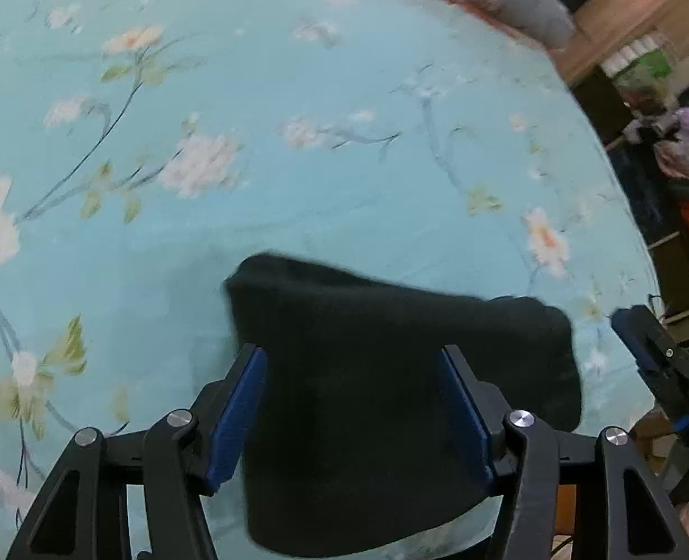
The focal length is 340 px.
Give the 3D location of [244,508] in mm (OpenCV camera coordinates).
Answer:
(-61, 139, 170)

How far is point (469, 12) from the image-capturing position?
0.698 metres

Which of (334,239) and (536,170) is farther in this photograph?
(536,170)

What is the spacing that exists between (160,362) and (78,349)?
5.5 centimetres

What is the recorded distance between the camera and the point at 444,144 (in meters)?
0.369

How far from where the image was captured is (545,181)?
0.459m

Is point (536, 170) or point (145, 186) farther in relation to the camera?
point (536, 170)

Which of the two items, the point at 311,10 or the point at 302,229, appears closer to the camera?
the point at 302,229

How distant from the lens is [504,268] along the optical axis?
13.02 inches

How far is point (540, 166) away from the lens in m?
0.472

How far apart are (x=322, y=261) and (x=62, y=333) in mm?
188

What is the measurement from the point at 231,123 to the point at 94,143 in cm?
11.7

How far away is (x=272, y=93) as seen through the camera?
28.4 cm

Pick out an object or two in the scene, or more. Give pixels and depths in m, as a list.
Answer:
- black pants [393, 406]: 0.189 m
- bed sheet [303, 166]: 0.272 m

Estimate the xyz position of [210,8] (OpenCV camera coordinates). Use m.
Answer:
(-0.163, -0.317, 0.291)

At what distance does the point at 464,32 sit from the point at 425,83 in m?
0.366

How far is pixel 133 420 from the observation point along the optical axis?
0.531 ft

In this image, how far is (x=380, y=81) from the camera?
36.2 cm
